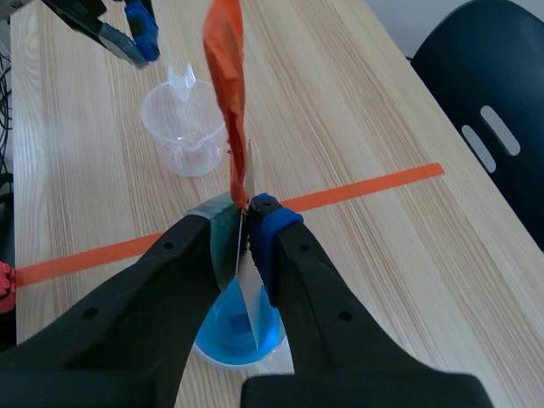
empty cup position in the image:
column 182, row 126
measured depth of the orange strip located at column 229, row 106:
8.2 cm
